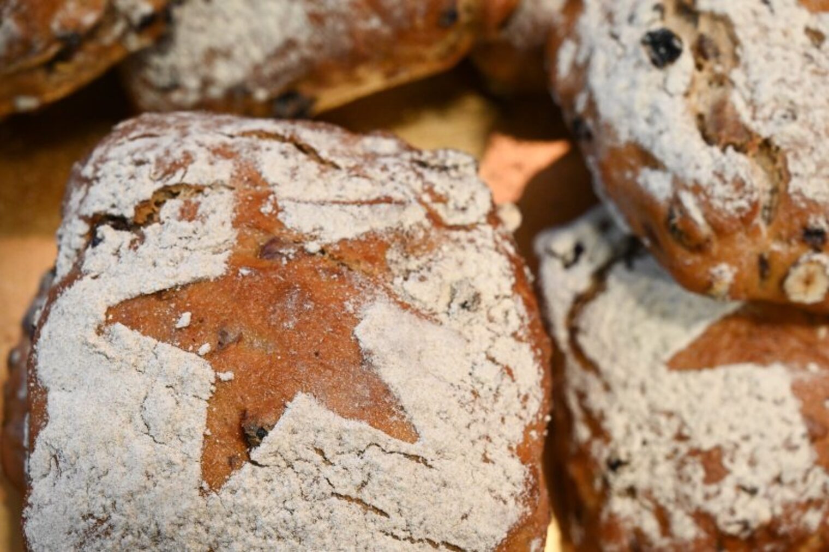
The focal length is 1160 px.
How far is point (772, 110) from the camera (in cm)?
34.1
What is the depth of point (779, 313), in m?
0.387
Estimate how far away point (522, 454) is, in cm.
32.2
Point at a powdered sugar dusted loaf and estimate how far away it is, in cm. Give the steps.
Position in the image: (285, 350)
Opposite edges: (41, 321), (546, 383)
Apparent size = √((546 - 41)² + (383 - 321)²) = 509 px
True size ≈ 13.5 cm
Distance from the camera = focal length × true size / apparent size = 1160 × 13.5 / 509 = 30.8 cm
